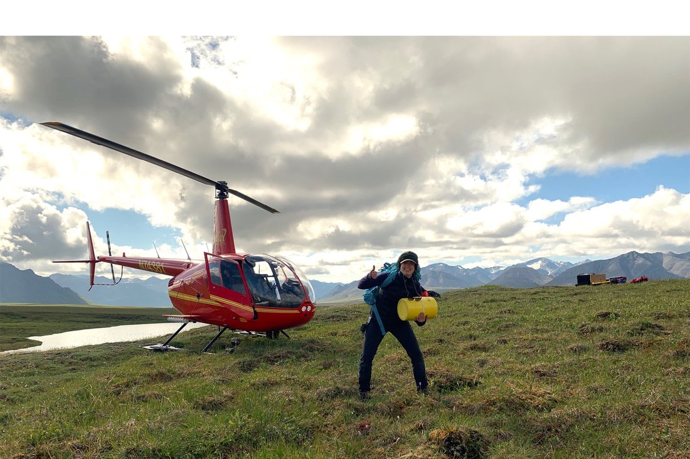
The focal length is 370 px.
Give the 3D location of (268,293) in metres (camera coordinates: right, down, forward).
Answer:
(-2.59, 2.18, 12.52)

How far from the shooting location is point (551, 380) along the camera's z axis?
22.5 ft

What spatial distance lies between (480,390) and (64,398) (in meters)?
8.24

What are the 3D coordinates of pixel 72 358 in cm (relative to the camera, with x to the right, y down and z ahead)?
(-1012, 479, 1368)

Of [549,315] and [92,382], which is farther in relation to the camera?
[549,315]

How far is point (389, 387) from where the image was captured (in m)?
7.26

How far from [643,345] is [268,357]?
9551 mm

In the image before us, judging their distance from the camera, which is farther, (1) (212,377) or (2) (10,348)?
(2) (10,348)

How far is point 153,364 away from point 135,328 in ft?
152

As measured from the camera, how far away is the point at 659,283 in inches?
908

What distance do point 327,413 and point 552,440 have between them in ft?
10.6

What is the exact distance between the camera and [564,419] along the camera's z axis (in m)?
5.07

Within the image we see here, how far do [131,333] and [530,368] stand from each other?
4486 centimetres

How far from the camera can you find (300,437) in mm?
5133

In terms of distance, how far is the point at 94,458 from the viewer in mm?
4496

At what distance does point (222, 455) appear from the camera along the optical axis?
461 cm

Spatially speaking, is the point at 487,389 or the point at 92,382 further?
the point at 92,382

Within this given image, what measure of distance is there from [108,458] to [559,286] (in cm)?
2958

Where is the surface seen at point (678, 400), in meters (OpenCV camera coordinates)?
(4.81, 2.47, 5.31)

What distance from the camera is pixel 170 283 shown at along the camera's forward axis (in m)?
17.1

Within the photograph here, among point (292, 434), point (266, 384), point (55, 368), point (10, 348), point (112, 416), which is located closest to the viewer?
point (292, 434)

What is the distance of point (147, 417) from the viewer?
5.68m

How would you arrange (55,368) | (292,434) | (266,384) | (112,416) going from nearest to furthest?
(292,434) → (112,416) → (266,384) → (55,368)
